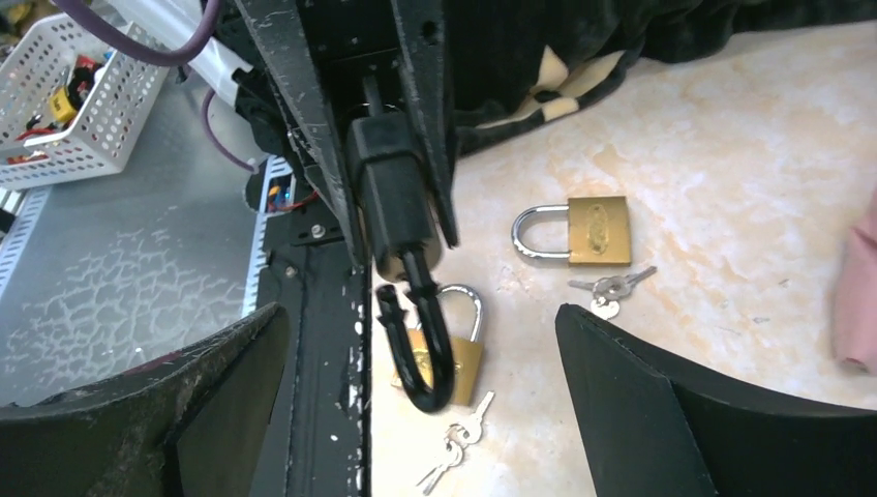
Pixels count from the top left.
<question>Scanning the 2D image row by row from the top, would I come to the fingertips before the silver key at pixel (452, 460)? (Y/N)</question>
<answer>Y</answer>
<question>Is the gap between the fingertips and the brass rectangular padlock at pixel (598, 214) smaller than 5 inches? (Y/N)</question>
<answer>N</answer>
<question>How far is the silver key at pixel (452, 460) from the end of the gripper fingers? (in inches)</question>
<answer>~9.2 inches</answer>
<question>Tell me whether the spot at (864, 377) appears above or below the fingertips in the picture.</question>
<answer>below</answer>
